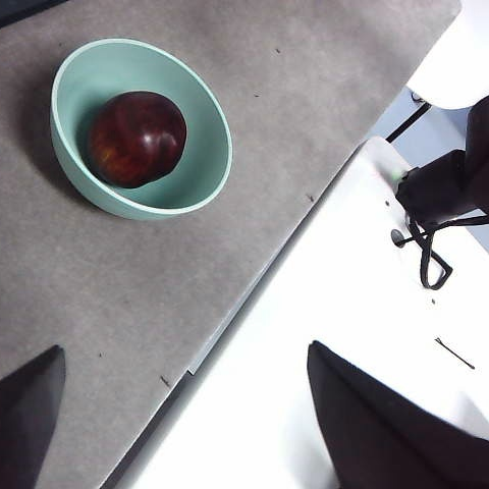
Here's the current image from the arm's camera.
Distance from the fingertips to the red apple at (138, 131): one hundred eighty-six millimetres.
